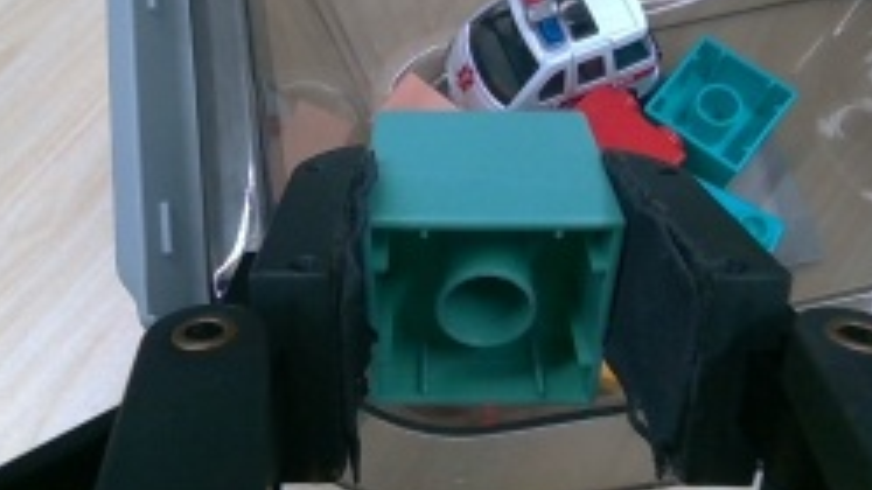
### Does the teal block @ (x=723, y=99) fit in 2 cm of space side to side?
Nope.

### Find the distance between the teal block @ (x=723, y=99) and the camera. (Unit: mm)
225 mm.

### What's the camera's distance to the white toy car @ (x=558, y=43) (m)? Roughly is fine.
0.21 m.

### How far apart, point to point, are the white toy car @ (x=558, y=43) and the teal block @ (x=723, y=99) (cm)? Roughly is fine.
5 cm.

